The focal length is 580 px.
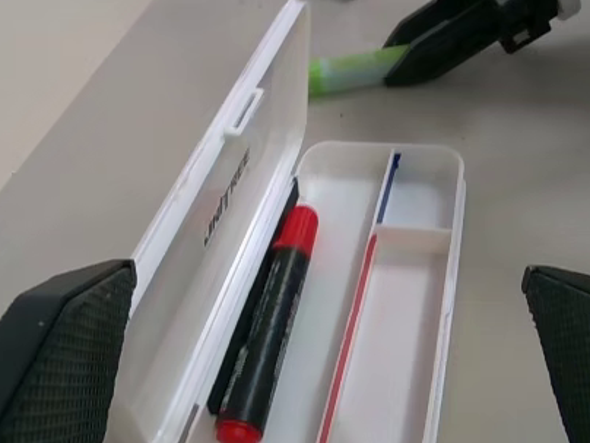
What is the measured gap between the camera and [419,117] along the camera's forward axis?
34.0 cm

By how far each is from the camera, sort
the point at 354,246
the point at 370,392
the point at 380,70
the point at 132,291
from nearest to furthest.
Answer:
the point at 132,291 < the point at 370,392 < the point at 354,246 < the point at 380,70

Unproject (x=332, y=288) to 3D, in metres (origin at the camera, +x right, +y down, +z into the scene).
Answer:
(0.017, 0.031, 0.261)

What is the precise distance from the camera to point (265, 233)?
27.1cm

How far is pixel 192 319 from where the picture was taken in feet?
0.710

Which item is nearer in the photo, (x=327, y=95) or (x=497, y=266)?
(x=497, y=266)

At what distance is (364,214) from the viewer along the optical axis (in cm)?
29.1

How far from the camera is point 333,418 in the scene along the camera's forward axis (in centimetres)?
21.4

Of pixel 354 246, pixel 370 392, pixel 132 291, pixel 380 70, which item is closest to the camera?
pixel 132 291

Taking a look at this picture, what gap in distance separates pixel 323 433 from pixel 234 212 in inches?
3.73

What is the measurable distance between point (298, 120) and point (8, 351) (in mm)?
237

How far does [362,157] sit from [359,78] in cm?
7.0

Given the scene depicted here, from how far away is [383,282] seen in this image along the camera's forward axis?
25.8cm

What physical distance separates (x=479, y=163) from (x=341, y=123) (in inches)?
3.42

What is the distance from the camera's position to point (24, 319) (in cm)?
7.2

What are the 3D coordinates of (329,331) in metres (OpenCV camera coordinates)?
(0.015, 0.047, 0.245)

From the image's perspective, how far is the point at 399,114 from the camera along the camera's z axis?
344mm

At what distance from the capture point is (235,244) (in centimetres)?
25.3

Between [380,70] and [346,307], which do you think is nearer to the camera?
[346,307]

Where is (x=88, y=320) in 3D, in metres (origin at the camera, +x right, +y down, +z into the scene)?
(-0.029, 0.014, 0.080)

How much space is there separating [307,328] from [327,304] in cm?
1.5

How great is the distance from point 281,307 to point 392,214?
0.272ft
